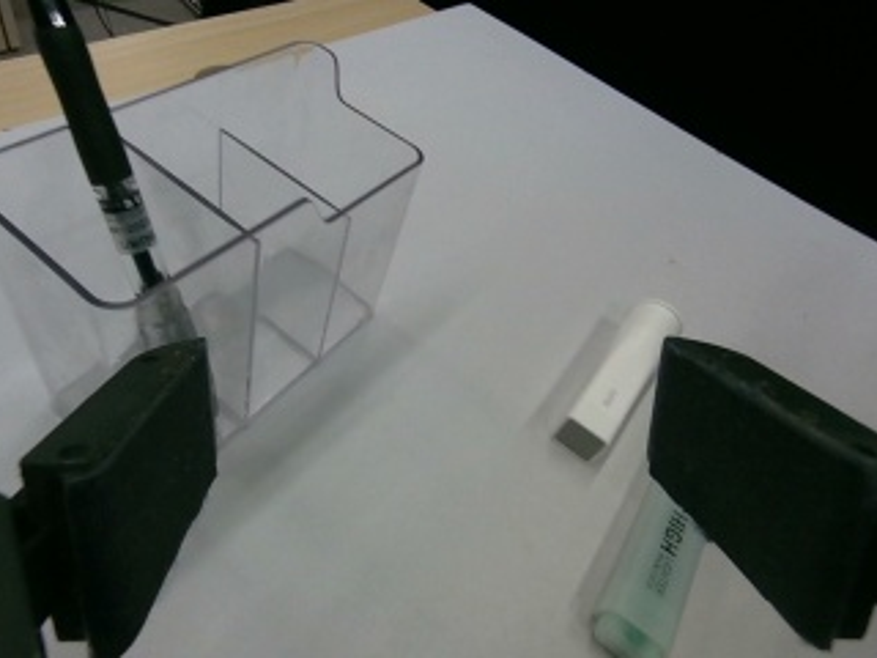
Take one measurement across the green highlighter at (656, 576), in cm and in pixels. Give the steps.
Real span ≈ 2.6 cm
Edge pixels: (614, 562), (689, 587)
Apparent span = √((689 − 614)² + (587 − 562)²) = 79 px
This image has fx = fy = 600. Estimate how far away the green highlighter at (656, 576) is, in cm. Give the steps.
Depth = focal length × real span / apparent span = 600 × 2.6 / 79 = 19.7 cm
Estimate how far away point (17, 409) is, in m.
0.211
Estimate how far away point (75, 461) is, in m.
0.063
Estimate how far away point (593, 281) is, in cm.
32.3
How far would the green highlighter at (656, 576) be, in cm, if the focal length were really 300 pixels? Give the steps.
Depth = focal length × real span / apparent span = 300 × 2.6 / 79 = 9.9 cm
